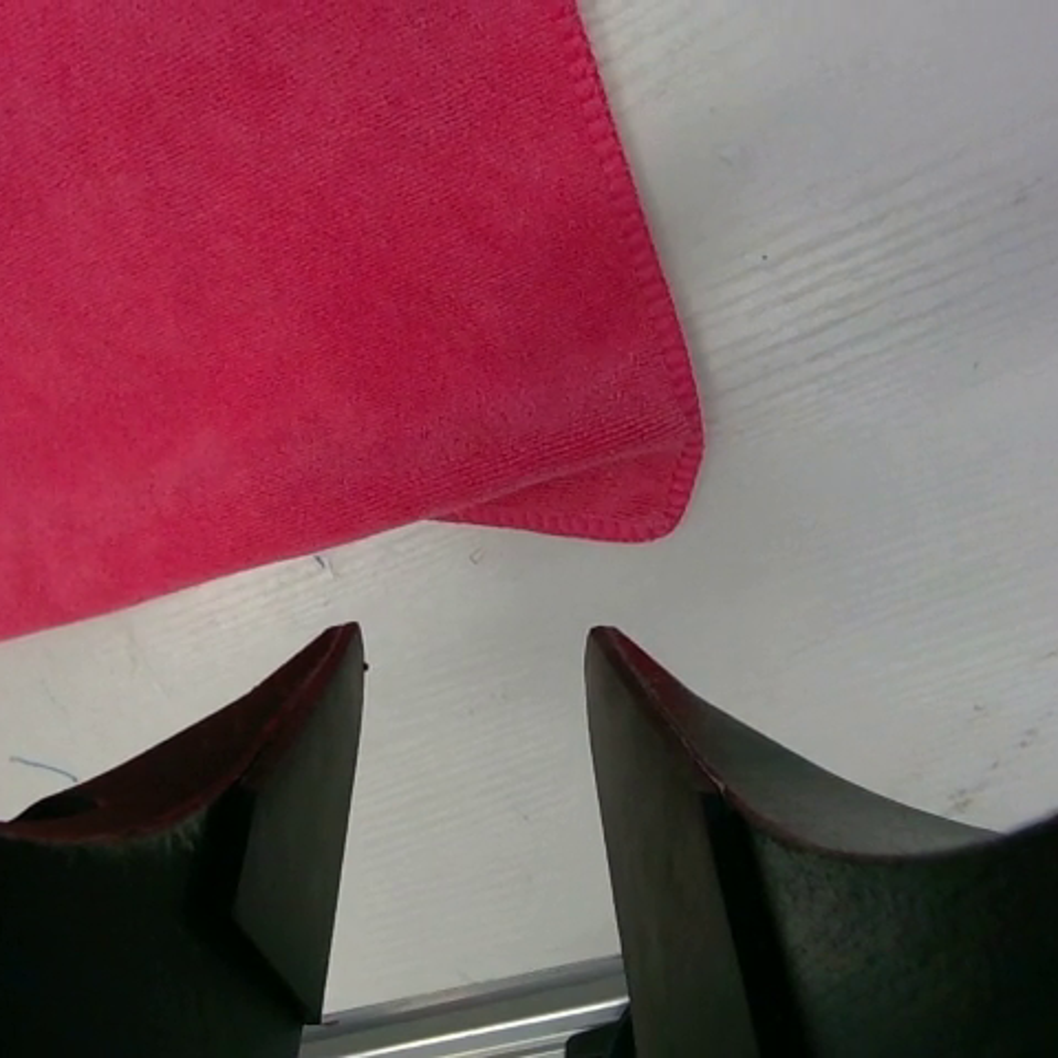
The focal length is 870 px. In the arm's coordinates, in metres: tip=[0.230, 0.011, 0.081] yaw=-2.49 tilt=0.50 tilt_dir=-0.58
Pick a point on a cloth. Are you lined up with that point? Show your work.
Cloth: at (162, 296)
Spot straight below the gripper: (528, 501)
Gap right in the picture ≈ -0.090 m
Gap up in the picture ≈ 0.049 m
Picture right, in the arm's axes = (cos(yaw), sin(yaw)) = (cos(-2.49), sin(-2.49)) = (-0.795, -0.606)
Picture up, in the arm's axes = (-sin(yaw), cos(yaw)) = (0.606, -0.795)
Move = gap right · picture right + gap up · picture up = -0.090 · (-0.795, -0.606) + 0.049 · (0.606, -0.795) = (0.101, 0.016) m
Target = tip + move = (0.230, 0.011) + (0.101, 0.016) = (0.331, 0.027) m
Distance to move = √(0.101² + 0.016²) = 0.102 m
Lined up (within 0.02 m)? 0.102 ≥ 0.02, so no
